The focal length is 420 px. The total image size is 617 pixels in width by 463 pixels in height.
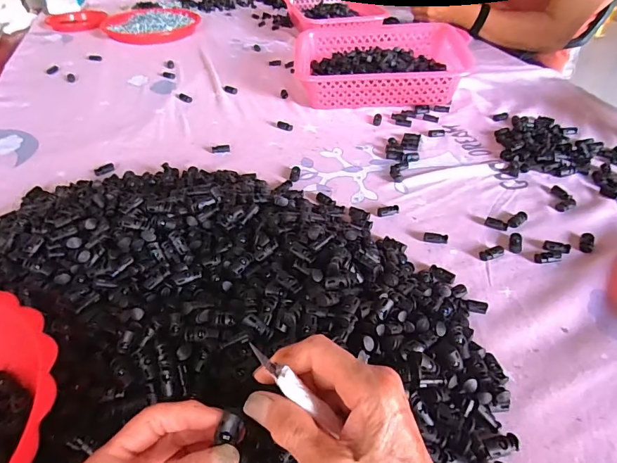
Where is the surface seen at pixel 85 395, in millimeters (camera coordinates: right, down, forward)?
(-176, 129, 329)

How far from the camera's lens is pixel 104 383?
33.0 centimetres

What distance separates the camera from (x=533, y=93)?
2.696ft

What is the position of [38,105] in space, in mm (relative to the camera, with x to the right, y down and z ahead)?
(-488, -227, 754)

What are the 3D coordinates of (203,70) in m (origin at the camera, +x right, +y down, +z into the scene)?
(-0.227, -0.347, 0.901)

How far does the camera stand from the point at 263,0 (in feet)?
4.598

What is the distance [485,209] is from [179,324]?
406 mm

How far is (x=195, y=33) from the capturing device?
1099 millimetres

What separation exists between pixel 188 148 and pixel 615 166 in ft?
2.104

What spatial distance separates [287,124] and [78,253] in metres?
0.420

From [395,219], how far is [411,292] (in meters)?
0.150

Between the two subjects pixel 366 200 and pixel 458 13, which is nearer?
pixel 366 200

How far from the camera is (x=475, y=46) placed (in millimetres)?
1071

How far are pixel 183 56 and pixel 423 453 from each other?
3.205 ft

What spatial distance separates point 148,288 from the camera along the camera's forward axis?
39.7 cm

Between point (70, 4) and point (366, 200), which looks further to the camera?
point (70, 4)

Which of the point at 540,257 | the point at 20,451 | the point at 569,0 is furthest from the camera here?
the point at 569,0

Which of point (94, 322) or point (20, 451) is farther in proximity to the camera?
point (94, 322)

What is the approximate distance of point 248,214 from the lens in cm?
44.2

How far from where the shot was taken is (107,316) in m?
0.367

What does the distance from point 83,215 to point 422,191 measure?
41.7cm

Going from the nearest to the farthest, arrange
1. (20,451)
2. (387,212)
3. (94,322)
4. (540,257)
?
(20,451)
(94,322)
(540,257)
(387,212)

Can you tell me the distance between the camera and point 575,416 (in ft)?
1.109
